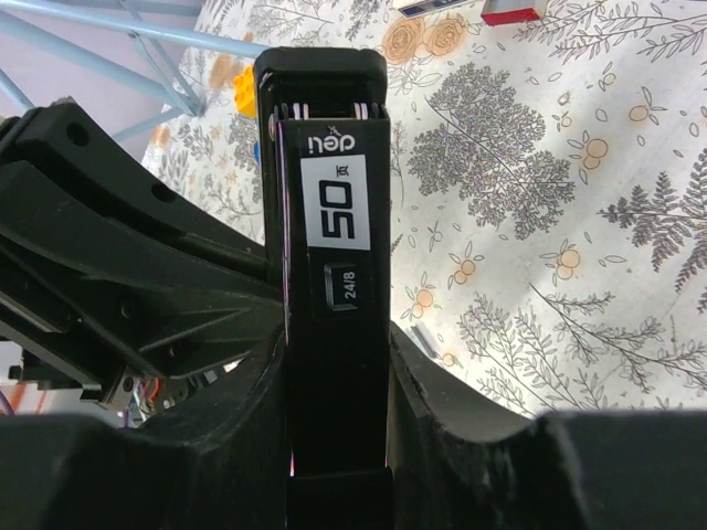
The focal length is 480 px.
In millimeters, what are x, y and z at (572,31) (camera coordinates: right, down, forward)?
(124, -132, 273)

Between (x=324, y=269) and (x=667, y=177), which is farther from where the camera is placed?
(x=667, y=177)

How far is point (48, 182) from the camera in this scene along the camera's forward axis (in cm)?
14.0

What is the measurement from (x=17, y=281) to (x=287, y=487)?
0.11 m

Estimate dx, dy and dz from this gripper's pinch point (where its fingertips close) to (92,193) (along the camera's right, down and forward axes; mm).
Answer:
(-82, -44, 7)

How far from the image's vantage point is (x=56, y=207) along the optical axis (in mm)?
141

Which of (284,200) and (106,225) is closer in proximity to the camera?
(284,200)

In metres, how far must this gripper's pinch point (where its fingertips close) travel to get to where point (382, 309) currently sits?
0.04

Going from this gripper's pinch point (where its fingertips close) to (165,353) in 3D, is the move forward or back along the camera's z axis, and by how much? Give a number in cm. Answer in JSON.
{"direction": "forward", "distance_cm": 4.0}

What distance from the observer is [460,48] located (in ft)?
1.06

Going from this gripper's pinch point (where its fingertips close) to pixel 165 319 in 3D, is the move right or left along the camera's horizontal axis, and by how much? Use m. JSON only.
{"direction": "left", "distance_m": 0.068}

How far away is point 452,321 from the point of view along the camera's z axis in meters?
0.30

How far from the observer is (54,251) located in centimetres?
13.6

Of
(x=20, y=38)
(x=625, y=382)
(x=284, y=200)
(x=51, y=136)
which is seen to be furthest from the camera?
(x=20, y=38)

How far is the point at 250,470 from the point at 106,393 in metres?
0.14

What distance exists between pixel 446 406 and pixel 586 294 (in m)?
0.20

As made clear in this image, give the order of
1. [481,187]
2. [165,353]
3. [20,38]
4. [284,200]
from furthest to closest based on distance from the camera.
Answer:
[20,38]
[481,187]
[165,353]
[284,200]

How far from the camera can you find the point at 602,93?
257mm

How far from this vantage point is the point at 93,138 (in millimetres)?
157

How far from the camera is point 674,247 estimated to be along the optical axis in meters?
0.23

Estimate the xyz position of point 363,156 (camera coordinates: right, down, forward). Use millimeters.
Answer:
(2, -24, 106)

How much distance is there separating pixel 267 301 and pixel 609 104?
0.21 m

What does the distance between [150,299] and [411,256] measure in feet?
0.63

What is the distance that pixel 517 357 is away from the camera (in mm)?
269

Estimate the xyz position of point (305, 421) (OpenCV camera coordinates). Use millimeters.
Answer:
(-12, 38, 116)

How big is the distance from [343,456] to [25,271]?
0.362 feet

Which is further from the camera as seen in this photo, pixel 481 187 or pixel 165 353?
pixel 481 187
